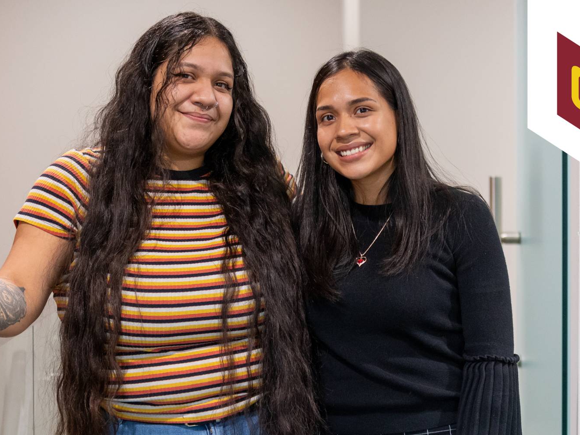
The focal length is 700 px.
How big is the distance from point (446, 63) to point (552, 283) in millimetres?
1097

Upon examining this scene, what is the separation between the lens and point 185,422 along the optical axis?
56.6 inches

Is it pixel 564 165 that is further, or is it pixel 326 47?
pixel 326 47

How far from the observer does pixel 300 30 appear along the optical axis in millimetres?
3284

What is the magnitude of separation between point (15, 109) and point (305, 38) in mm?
1399

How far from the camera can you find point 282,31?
3277 mm

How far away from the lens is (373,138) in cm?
152

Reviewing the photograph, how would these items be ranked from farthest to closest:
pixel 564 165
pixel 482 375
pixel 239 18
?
1. pixel 239 18
2. pixel 482 375
3. pixel 564 165

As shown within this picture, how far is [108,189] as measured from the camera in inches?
60.1

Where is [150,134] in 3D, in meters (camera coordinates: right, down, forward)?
(-0.32, -0.19, 1.62)

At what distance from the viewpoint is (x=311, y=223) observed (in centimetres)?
162

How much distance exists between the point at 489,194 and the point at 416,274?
0.72m

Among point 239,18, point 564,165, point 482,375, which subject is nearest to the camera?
point 564,165

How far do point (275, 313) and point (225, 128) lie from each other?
47 cm

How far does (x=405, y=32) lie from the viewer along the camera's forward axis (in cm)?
239

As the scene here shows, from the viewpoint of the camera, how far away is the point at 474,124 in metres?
2.13

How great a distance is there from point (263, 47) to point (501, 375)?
225 cm

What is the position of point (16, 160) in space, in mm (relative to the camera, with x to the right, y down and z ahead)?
(-1280, -266, 3270)

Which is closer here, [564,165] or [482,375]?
[564,165]

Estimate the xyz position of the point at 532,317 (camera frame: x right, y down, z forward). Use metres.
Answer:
(0.54, 0.22, 1.58)

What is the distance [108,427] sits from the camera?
4.79 ft

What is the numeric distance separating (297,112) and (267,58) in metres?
0.29

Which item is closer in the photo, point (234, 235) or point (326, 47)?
point (234, 235)
